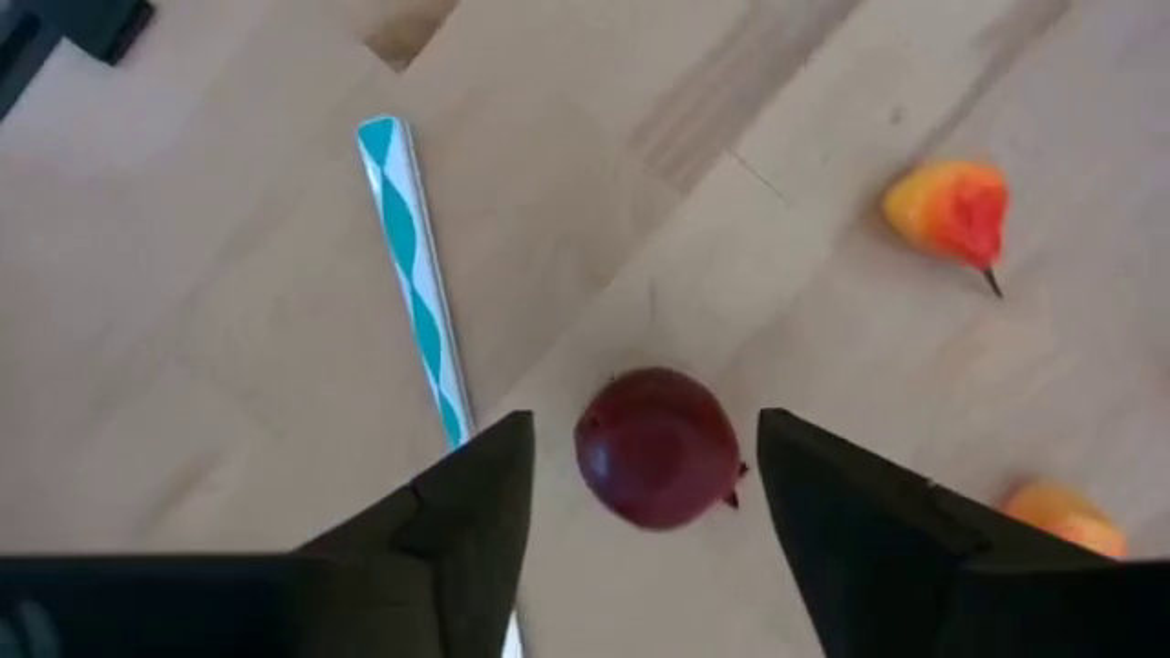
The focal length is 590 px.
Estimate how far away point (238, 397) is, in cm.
20.4
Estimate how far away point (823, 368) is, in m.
0.194
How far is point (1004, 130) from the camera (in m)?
0.183
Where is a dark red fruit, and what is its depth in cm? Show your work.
Position in the image: (657, 448)
Edges: (627, 371), (685, 526)
Apparent size = √((685 − 627)² + (526 − 371)²) = 165 px
Real size ≈ 4.7 cm
Distance = focal length × real size ÷ apparent size = 590 × 4.7 ÷ 165 = 16.8 cm
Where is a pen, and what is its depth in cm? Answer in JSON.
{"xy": [412, 271], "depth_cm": 19.0}
